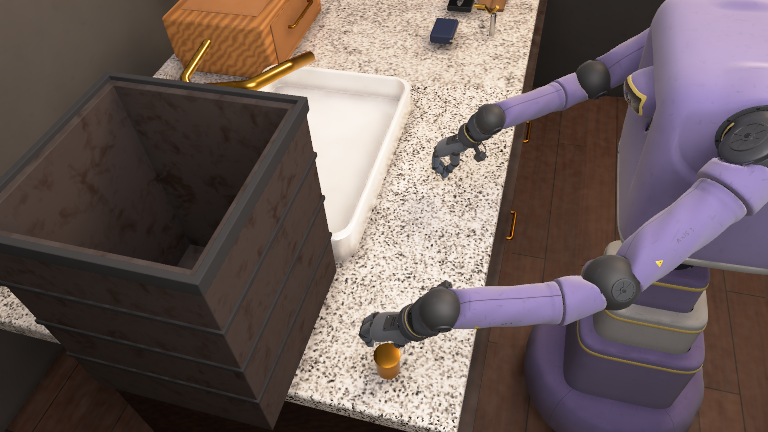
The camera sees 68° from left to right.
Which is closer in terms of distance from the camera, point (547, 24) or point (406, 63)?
point (406, 63)

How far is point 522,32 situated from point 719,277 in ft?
4.191

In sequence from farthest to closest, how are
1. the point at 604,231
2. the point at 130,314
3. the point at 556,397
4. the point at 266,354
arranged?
the point at 604,231, the point at 556,397, the point at 266,354, the point at 130,314

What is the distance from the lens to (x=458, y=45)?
78.92 inches

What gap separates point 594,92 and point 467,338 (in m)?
0.668

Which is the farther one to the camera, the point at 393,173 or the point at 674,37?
the point at 393,173

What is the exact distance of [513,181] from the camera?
1.614 m

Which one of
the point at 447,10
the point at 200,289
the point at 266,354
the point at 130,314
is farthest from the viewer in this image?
the point at 447,10

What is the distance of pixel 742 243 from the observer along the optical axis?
113.3cm

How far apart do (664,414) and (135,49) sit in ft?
7.794

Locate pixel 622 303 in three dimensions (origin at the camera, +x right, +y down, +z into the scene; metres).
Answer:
(0.382, 0.140, 0.919)

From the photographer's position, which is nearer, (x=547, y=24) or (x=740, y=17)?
(x=740, y=17)

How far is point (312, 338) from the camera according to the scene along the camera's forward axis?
1263 mm

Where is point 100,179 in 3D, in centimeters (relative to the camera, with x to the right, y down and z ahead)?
(-53.7, -6.9, 108.7)

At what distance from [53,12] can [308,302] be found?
149.6 cm

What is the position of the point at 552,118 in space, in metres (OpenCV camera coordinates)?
(0.890, -0.515, 3.027)

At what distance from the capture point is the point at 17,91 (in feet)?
6.118

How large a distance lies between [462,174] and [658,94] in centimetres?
61.8

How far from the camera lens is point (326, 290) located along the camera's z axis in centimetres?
132.6

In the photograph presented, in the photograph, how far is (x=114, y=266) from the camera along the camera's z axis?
2.540 ft

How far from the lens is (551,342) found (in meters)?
1.944

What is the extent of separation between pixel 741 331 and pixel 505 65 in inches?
52.97

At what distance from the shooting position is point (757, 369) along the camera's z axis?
205.0 cm
